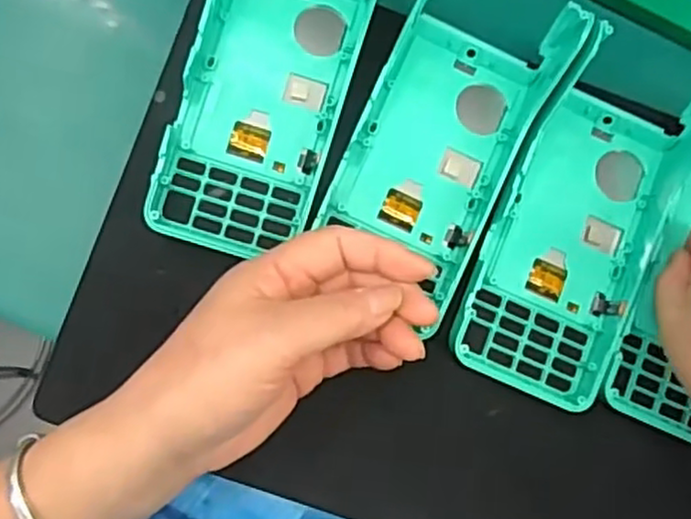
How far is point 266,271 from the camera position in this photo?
0.29 meters

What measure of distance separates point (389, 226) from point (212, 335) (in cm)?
11.4

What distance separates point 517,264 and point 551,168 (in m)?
0.05

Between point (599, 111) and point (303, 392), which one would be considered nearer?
point (303, 392)

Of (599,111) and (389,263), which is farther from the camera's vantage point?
(599,111)

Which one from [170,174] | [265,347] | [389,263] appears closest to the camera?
[265,347]

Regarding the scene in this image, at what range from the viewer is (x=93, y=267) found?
332mm

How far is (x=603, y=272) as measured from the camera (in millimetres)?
360

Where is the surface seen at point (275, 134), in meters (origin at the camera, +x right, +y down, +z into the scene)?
(-0.035, -0.062, 0.346)

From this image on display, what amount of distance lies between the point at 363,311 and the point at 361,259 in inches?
1.14

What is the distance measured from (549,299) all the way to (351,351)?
4.21 inches

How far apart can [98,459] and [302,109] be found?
18.7 centimetres

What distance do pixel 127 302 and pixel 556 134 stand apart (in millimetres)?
231

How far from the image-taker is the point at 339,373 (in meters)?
0.33

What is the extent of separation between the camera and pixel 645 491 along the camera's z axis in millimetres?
354

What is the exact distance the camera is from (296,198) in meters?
0.35

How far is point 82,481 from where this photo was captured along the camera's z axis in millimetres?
259

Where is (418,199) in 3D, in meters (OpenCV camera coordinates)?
(0.036, -0.030, 0.352)

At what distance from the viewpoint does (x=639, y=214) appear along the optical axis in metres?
0.37

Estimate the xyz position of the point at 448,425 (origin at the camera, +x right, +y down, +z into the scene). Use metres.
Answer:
(0.050, 0.080, 0.344)

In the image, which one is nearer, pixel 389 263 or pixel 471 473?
pixel 389 263

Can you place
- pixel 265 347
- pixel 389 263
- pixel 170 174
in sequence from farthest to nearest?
pixel 170 174 → pixel 389 263 → pixel 265 347

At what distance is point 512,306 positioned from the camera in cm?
35.7
